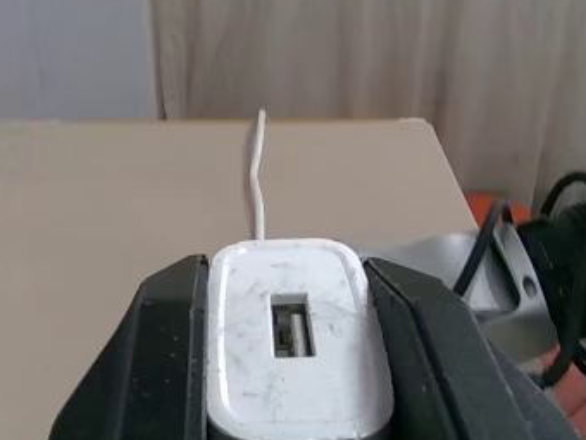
- depth to the point at (305, 356) (centimeters): 8.5
- distance to the point at (317, 218) minus distance to the point at (519, 378) (centimeters): 44.8
- depth reading for the point at (314, 311) (centimeters): 8.9
- estimated depth of the point at (450, 16) (centimeters): 143.1
- more remote of the point at (409, 318) and the point at (495, 292): point at (495, 292)
- dist the point at (305, 356) to the point at (450, 16) (centimeters): 144.9
